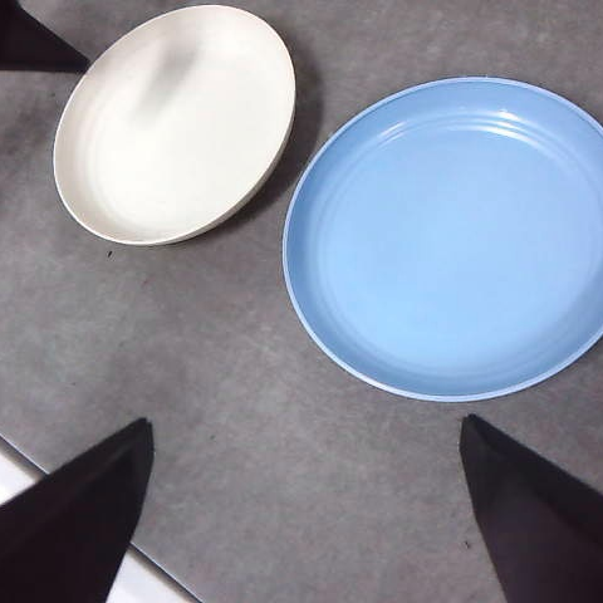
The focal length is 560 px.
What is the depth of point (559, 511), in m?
0.083
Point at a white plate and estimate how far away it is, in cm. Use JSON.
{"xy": [177, 119], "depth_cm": 44.4}
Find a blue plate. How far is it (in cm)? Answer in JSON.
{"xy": [462, 235], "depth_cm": 34.5}
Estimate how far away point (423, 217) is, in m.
0.356
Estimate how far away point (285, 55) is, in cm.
40.6
